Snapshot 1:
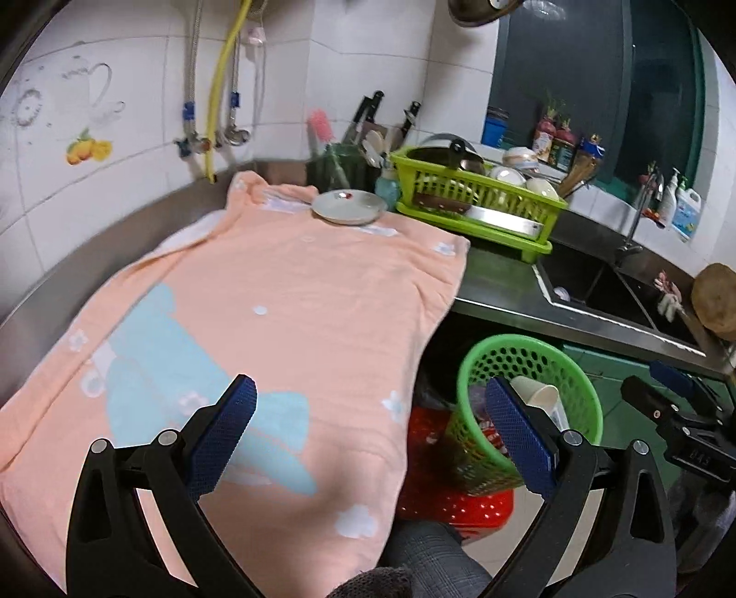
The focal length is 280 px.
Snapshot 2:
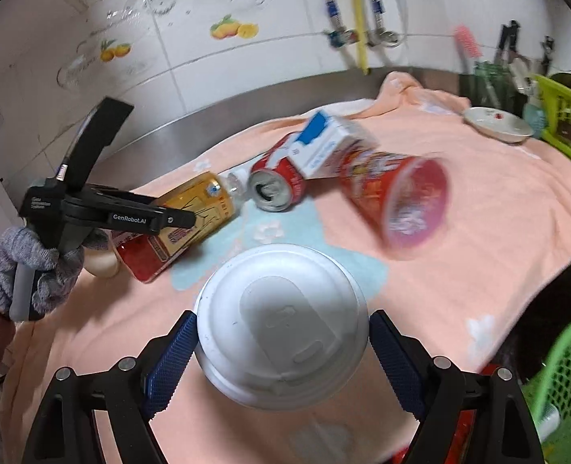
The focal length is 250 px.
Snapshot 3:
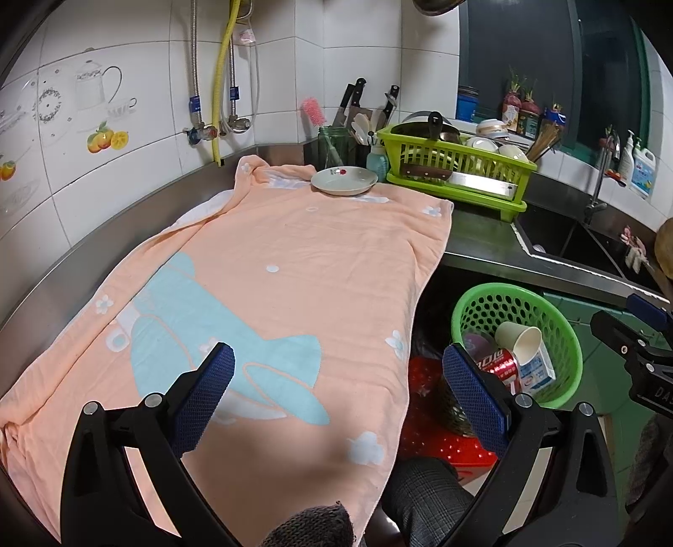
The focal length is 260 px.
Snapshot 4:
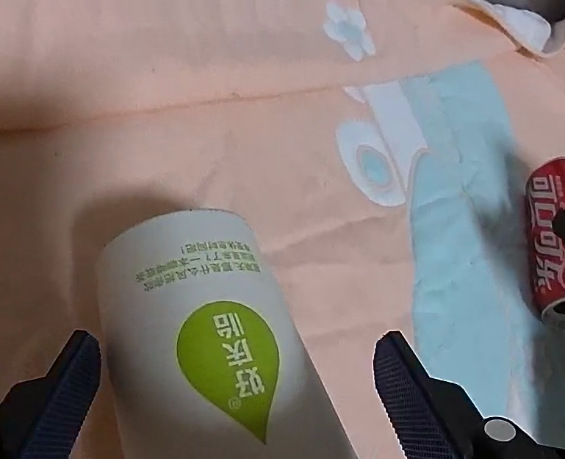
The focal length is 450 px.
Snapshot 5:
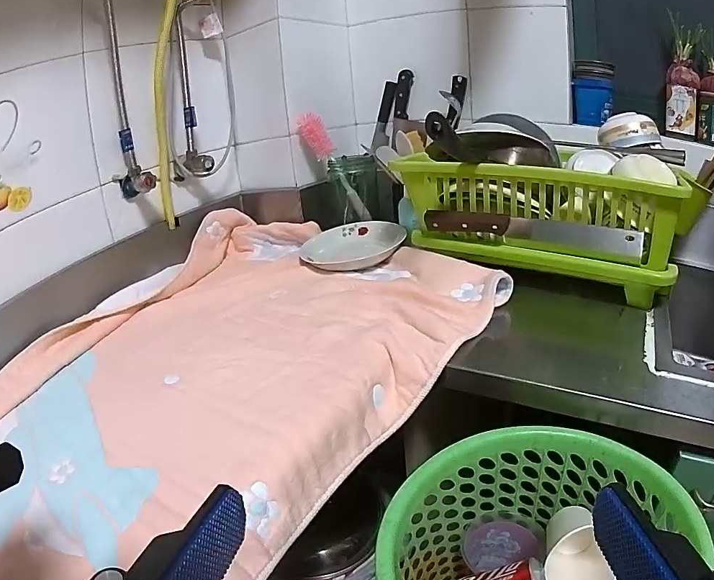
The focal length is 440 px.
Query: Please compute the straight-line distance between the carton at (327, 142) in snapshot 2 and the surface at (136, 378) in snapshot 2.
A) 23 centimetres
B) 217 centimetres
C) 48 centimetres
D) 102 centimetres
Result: A)
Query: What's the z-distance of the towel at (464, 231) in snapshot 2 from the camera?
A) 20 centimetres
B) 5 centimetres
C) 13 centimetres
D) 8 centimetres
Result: A)
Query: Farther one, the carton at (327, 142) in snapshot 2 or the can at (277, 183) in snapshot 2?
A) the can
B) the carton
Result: A)
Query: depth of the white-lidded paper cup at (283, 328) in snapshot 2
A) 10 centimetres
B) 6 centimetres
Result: A)
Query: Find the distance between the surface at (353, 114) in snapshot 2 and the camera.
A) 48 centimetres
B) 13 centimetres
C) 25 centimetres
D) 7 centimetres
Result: A)
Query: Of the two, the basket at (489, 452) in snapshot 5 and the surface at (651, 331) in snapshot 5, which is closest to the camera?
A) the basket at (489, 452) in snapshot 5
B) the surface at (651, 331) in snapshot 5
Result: A)
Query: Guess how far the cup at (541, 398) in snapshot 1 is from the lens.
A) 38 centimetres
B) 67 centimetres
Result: A)
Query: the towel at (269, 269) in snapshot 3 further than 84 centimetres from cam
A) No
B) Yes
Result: A)
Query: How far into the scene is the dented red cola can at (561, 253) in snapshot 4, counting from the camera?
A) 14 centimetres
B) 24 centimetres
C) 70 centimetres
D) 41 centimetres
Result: B)
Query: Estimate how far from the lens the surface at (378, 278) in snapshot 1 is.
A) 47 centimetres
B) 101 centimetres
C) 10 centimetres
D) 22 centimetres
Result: A)
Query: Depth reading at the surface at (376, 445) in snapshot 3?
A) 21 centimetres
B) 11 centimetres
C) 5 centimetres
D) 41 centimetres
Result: A)
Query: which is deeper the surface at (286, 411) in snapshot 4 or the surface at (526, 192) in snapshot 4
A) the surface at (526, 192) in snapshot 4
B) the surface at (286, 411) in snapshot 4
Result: A)
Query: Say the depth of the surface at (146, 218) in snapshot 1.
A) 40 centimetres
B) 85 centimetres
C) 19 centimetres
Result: A)
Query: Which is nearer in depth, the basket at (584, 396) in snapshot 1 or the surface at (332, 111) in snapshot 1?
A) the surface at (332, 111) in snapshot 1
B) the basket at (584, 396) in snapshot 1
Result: B)
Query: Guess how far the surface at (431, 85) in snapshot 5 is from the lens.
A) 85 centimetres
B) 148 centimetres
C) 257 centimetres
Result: A)
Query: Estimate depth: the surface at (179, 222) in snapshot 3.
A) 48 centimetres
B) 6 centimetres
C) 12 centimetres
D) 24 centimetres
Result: A)
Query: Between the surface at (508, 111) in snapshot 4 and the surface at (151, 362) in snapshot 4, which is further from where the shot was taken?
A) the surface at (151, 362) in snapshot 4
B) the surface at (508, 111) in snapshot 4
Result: B)
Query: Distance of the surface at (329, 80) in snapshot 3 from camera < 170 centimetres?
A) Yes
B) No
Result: A)
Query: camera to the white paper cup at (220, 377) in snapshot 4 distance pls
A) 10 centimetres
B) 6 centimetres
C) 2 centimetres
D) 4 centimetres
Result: A)
